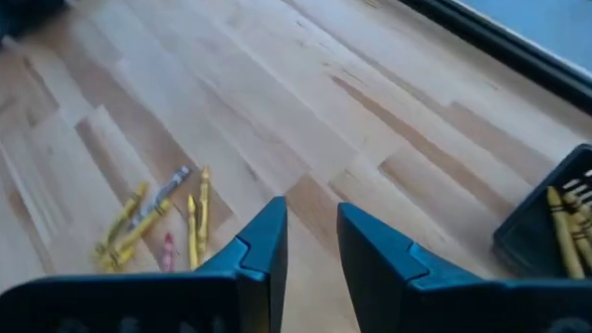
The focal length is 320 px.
How far must I translate sideways so my jaws align with the yellow crayon at x=560, y=217? Answer in a sentence. Answer: The lateral offset of the yellow crayon at x=560, y=217 from the gripper fingertips is 22.1 cm right.
How far must I translate sideways so my jaws align with the black tray at x=525, y=244? Answer in a sentence. Answer: The lateral offset of the black tray at x=525, y=244 from the gripper fingertips is 19.1 cm right.
Given the gripper's current pointing direction, how far ahead of the fingertips is the black tray at x=525, y=244? Answer in a sentence. Answer: Only counting the approach direction, the black tray at x=525, y=244 is forward of the fingertip plane by 13.5 cm.
